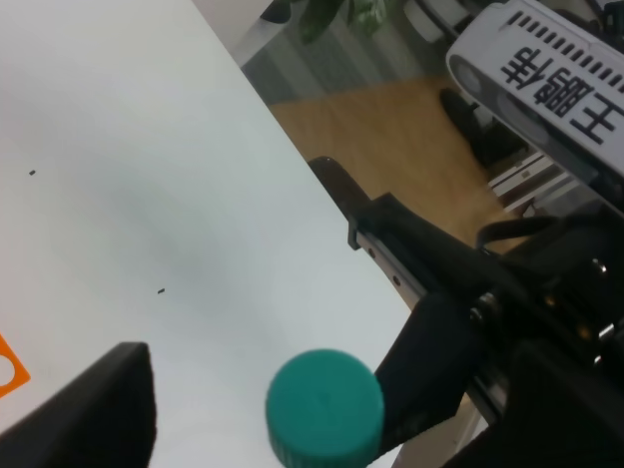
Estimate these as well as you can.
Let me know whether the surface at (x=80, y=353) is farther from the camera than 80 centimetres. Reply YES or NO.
NO.

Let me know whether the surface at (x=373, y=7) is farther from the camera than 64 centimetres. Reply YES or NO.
YES.

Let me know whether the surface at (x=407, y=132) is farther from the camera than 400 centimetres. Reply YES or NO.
NO.

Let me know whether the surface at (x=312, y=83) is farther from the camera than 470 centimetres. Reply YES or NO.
NO.

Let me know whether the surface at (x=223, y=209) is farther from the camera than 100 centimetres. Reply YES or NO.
NO.

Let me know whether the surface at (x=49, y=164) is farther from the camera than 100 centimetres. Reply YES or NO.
NO.

